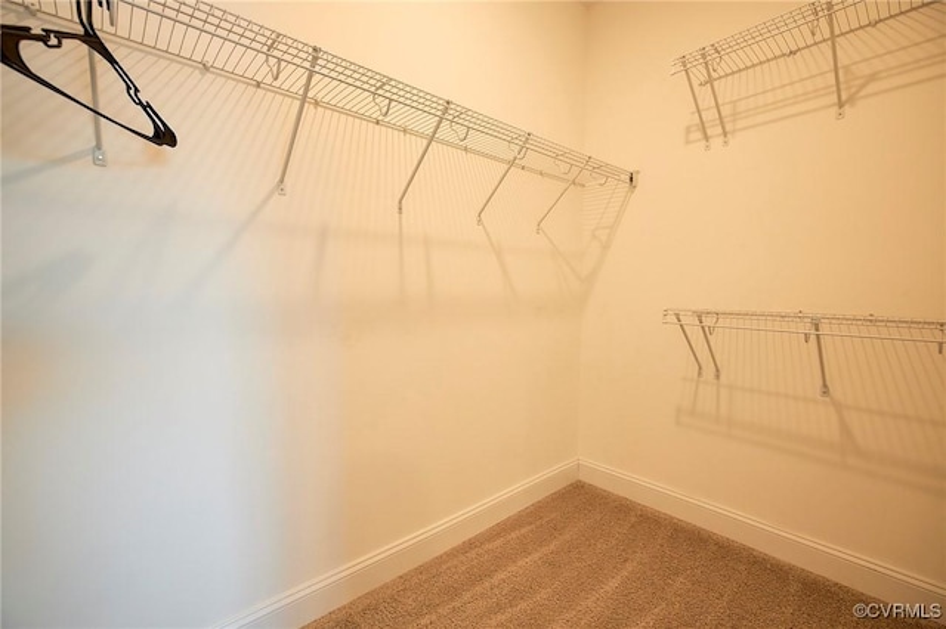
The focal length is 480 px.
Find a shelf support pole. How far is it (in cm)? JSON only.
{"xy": [297, 121], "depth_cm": 110.6}
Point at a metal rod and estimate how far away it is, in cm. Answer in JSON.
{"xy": [818, 332], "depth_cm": 130.4}
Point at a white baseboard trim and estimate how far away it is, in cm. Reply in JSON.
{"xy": [770, 539], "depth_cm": 154.7}
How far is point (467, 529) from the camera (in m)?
1.625
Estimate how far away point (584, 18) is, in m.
2.020
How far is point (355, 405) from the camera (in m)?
1.338
